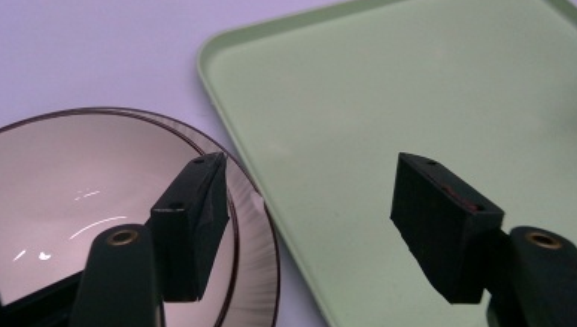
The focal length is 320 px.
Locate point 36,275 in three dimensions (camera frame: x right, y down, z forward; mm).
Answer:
(-158, 70, 198)

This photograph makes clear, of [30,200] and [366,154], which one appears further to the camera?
[366,154]

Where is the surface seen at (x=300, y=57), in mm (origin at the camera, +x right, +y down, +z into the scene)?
(12, -108, 331)

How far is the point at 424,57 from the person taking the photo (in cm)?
35.0

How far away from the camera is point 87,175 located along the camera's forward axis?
215mm

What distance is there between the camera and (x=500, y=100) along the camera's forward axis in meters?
0.338

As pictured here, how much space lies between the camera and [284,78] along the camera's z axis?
0.318 meters

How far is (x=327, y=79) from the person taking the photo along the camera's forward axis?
12.74 inches

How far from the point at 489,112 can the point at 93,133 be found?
0.356 meters

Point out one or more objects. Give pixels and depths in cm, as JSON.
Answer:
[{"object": "bowl", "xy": [54, 184], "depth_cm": 20.8}]

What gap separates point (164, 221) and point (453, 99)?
1.099 feet

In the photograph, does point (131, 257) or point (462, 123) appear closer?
point (131, 257)

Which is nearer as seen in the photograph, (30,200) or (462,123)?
(30,200)

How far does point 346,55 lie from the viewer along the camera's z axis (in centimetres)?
33.9

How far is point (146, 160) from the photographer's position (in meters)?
0.220

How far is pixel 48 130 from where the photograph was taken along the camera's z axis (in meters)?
0.204

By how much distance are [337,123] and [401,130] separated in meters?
0.062

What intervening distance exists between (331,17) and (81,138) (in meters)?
0.276
